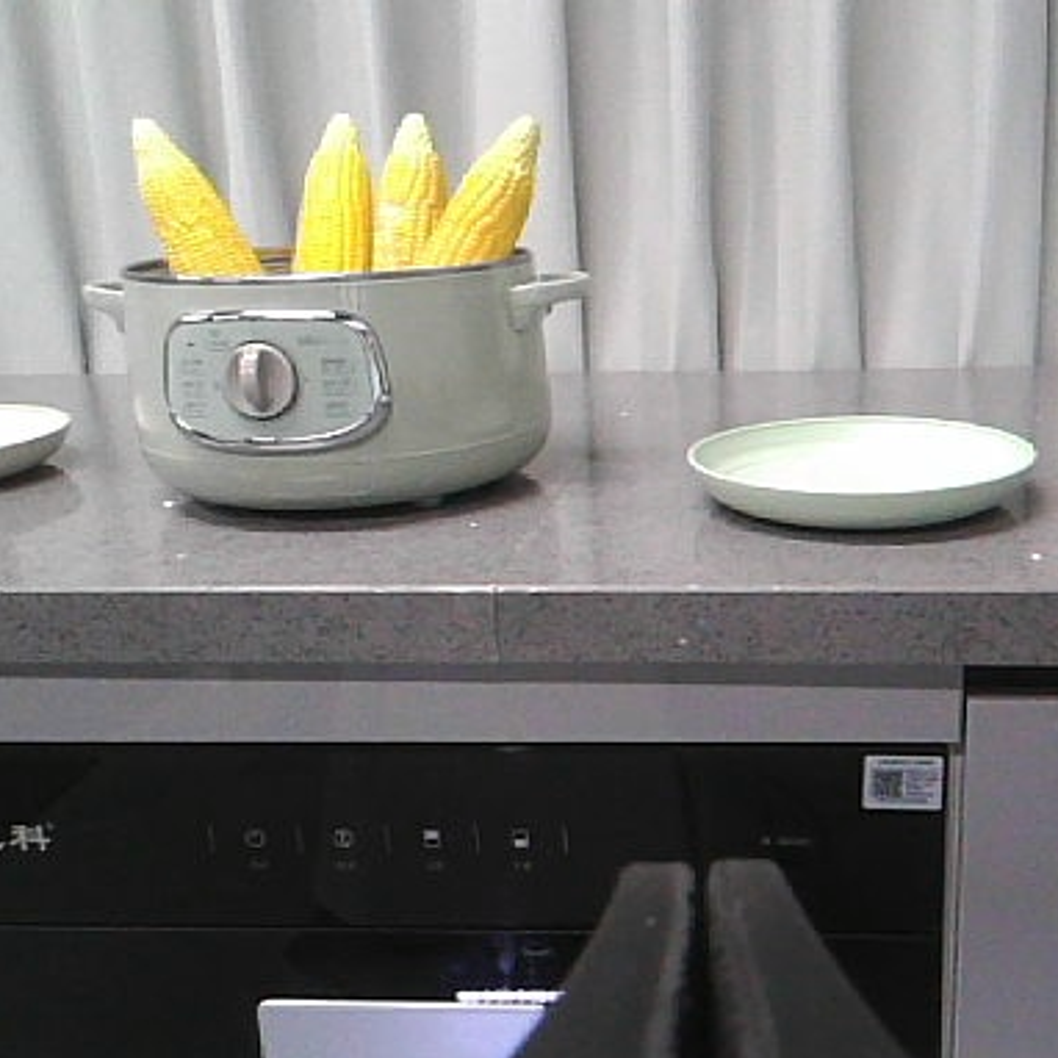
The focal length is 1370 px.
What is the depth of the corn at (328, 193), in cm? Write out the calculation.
True size ≈ 4.4 cm
Edge pixels: (304, 191), (373, 197)
Apparent size = √((373 − 304)² + (197 − 191)²) = 69 px
Depth = focal length × true size / apparent size = 1370 × 4.4 / 69 = 87.4 cm
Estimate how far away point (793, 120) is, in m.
1.176
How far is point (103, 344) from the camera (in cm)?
130.6
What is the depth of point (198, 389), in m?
0.735
